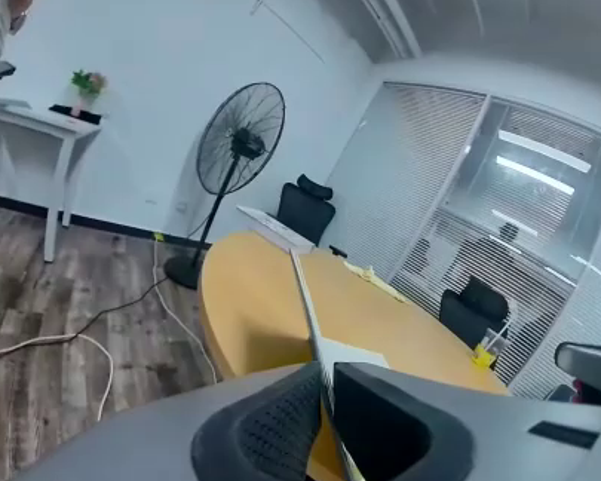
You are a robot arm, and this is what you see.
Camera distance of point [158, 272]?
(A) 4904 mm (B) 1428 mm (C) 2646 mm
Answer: (B)
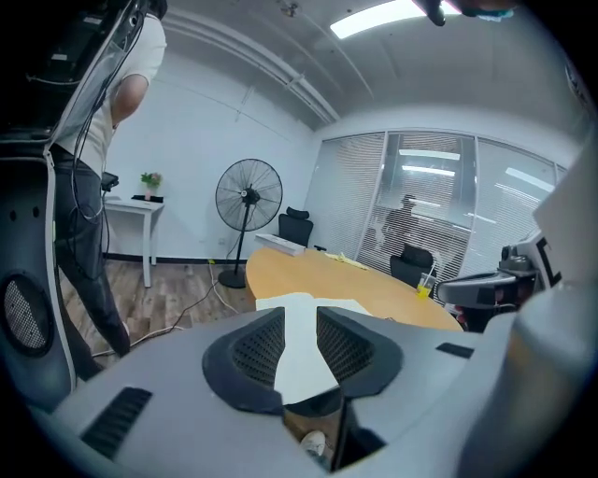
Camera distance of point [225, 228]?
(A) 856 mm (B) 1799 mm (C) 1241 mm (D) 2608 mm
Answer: (B)
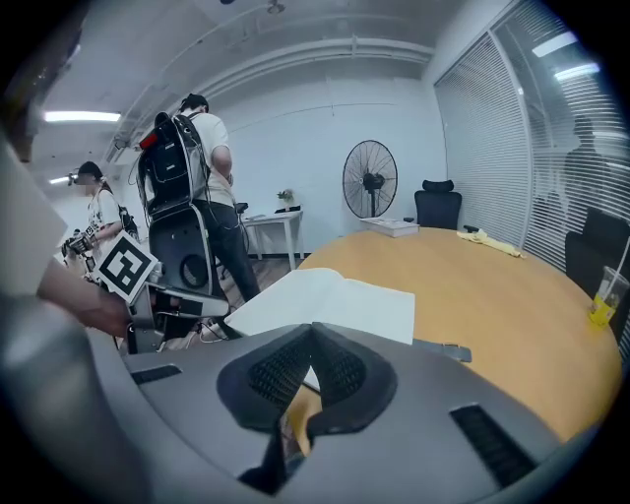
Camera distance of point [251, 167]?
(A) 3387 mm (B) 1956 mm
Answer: (B)
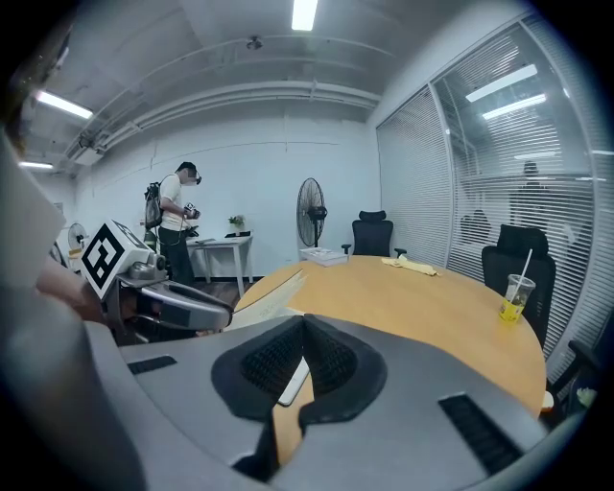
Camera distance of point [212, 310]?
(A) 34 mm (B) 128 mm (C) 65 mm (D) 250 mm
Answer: (B)
